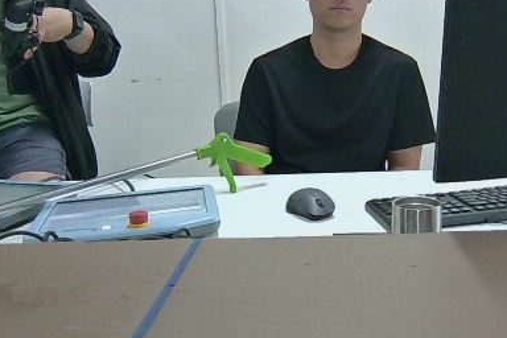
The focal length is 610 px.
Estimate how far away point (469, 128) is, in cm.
71.8
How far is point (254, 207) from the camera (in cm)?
112.8
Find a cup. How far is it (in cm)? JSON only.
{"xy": [415, 214], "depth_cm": 69.2}
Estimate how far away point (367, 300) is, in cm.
51.0
